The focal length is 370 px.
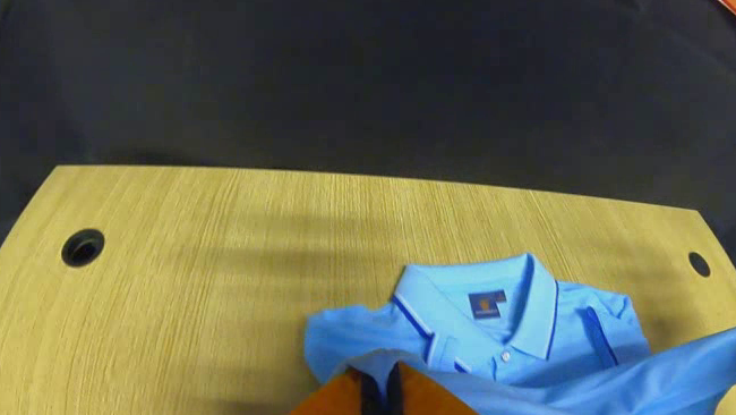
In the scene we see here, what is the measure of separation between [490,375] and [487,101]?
0.984 ft

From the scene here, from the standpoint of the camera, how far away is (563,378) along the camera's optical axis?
0.868 ft

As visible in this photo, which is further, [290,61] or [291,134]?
[291,134]

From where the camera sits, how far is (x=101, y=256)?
1.029ft

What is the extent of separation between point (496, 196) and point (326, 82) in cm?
28.4

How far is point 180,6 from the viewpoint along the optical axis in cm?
24.4

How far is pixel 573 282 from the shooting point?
1.163ft

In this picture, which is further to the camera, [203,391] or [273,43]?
[273,43]

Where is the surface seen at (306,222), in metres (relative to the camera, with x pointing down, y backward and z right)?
(0.019, -0.396, -0.068)

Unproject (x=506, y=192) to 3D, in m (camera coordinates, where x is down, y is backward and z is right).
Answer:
(-0.025, -0.478, 0.193)

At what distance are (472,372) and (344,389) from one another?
0.20 m

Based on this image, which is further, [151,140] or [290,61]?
[151,140]

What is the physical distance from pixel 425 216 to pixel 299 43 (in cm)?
25.9

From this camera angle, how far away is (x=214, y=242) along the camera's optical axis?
0.36 meters

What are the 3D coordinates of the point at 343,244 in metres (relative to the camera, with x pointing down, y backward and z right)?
(0.044, -0.380, -0.026)

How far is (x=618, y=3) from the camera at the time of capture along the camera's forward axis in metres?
0.23

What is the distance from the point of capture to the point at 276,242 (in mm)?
369

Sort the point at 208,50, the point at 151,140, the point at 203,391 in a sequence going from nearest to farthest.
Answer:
the point at 203,391 < the point at 208,50 < the point at 151,140

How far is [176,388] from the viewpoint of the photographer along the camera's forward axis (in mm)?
230

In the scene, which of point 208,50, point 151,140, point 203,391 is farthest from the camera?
point 151,140

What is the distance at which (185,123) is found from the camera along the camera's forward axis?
36.0 cm

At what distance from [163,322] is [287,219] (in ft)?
0.60

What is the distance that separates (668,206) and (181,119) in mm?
802
